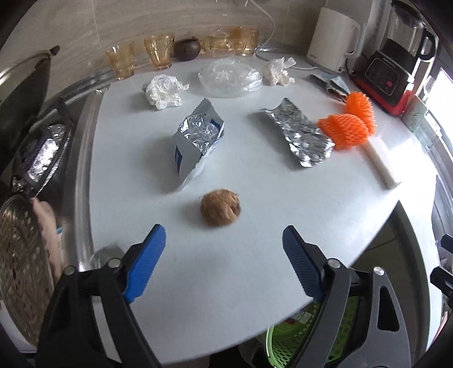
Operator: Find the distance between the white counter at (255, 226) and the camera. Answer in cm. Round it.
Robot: 16 cm
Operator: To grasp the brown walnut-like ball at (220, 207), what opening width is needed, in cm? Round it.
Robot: 4 cm
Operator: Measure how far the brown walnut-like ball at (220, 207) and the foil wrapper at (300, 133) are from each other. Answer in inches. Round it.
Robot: 7 in
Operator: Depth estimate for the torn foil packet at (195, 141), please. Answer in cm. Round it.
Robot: 15 cm
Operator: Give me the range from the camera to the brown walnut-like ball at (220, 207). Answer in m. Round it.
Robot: 0.14 m
